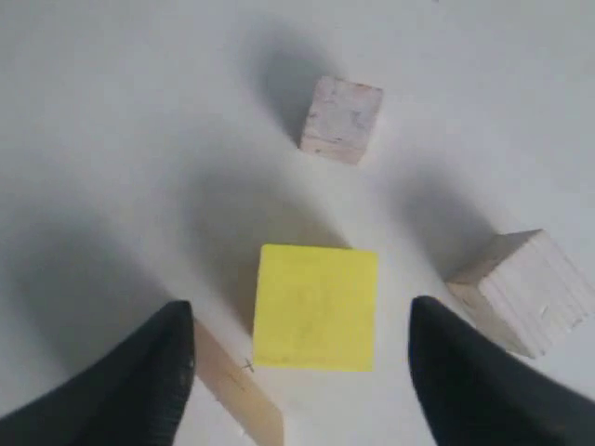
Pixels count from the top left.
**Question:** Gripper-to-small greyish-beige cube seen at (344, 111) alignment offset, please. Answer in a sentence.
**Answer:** The lateral and vertical move bringing the gripper in line with the small greyish-beige cube seen at (344, 111) is 2.8 cm right and 3.2 cm up.

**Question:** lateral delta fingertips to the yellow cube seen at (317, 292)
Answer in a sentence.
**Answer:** The left-right offset of the yellow cube seen at (317, 292) with respect to the end effector is 1.0 cm right.

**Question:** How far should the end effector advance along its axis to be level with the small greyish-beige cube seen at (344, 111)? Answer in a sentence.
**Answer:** The forward offset of the small greyish-beige cube seen at (344, 111) from the gripper's fingertips along the tool axis is 16.7 cm.

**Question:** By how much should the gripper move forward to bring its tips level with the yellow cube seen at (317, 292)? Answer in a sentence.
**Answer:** Counting only the direction the gripper points, the yellow cube seen at (317, 292) is ahead of the jaw tips by 9.9 cm.

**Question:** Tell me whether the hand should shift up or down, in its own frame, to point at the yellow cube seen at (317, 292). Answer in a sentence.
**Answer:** In the tool frame, pointing straight at the yellow cube seen at (317, 292) requires the gripper to move down.

